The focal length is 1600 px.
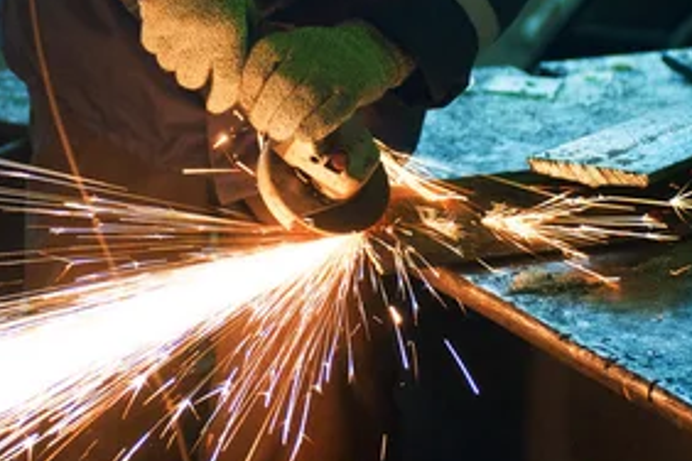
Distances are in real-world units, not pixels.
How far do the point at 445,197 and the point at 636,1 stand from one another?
7.81 ft

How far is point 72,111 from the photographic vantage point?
2276 mm

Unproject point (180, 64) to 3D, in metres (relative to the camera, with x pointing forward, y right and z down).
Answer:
(2.03, -0.21, -0.21)

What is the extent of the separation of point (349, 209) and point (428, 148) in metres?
0.59

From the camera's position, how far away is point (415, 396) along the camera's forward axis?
252cm

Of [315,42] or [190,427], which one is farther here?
[190,427]

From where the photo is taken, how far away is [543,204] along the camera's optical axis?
2.30m

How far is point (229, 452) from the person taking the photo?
7.52 ft

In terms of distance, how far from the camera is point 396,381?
249 centimetres

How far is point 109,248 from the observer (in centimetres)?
230

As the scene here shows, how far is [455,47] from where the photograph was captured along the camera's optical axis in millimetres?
2208

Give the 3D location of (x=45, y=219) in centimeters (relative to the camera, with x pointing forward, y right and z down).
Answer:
(233, -44, -2)

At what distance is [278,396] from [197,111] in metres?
0.43

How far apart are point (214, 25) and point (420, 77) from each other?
0.37 meters

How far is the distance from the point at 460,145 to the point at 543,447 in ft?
1.75

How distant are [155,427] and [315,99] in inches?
24.0

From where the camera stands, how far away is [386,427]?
2.46 m

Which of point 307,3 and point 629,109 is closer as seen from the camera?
point 307,3

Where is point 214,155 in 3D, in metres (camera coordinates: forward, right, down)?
(2.23, -0.18, -0.10)

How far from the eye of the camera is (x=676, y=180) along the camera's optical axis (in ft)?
7.70
